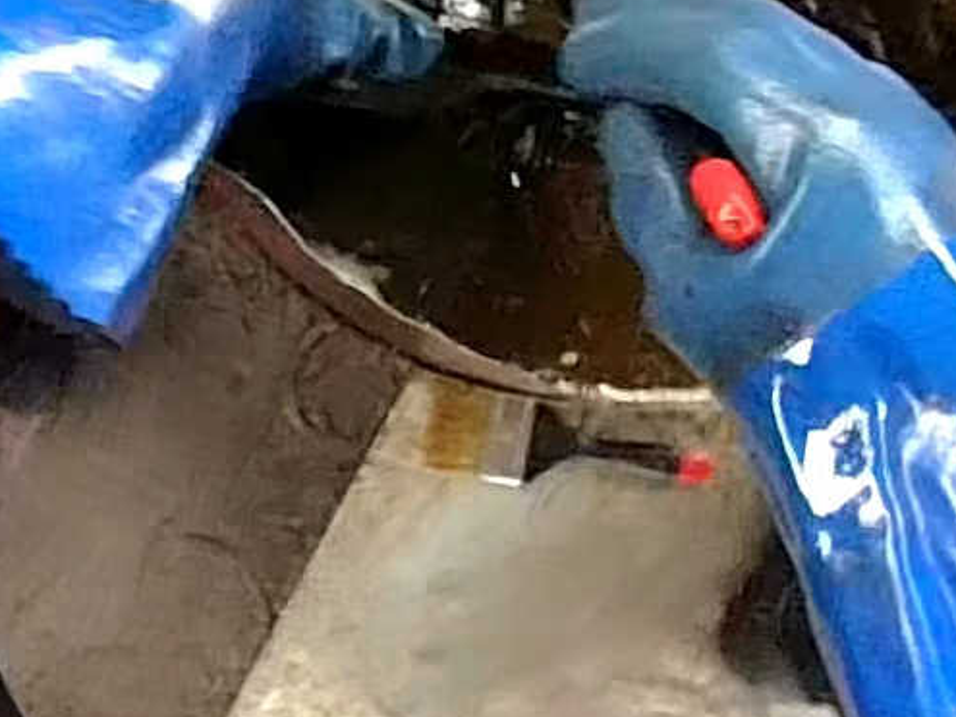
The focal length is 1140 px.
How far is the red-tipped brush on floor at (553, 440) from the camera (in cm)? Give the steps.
Opposite edges: (424, 423), (713, 480)
Actual size: about 20.6 cm
Apparent size = sqrt((713 - 424)^2 + (480 - 423)^2) = 295 px
Distance = focal length * actual size / apparent size = 1140 * 20.6 / 295 = 79.6 cm
